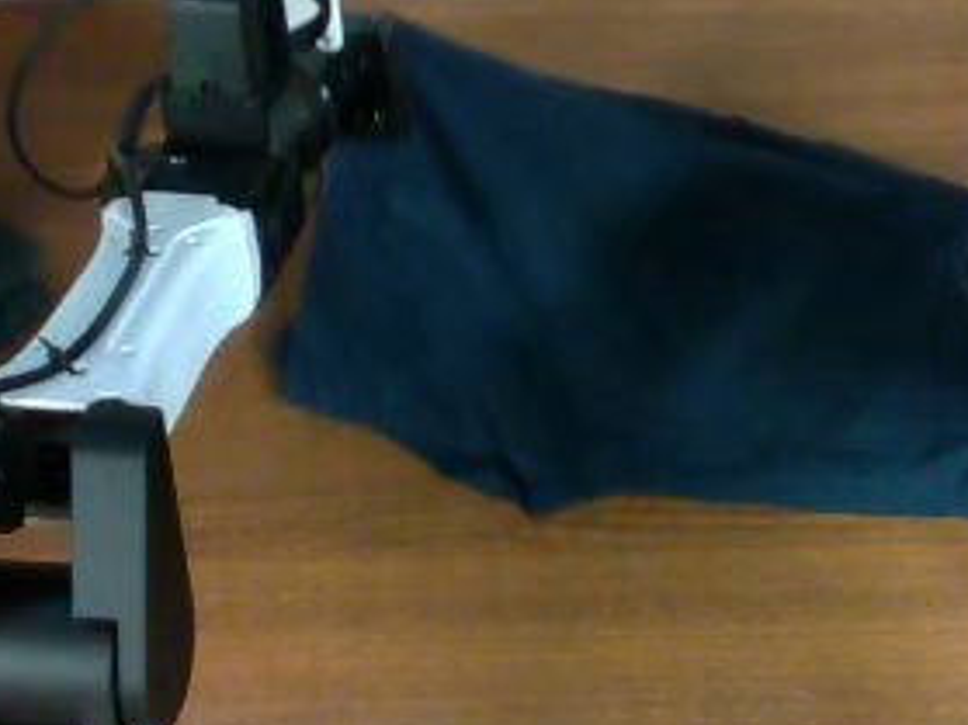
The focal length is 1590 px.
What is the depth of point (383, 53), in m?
0.86
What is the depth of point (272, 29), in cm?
76.6
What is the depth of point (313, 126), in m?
0.83
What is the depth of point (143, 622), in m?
0.56
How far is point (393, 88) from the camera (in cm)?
86.7
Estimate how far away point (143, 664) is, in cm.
56.0
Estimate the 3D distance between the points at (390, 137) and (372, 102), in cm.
2.1
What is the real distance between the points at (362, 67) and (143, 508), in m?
0.39
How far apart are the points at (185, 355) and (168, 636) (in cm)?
12.7
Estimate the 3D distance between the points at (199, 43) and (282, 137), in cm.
7.3
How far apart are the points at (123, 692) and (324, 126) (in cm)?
38.1
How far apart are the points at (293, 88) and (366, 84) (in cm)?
5.9
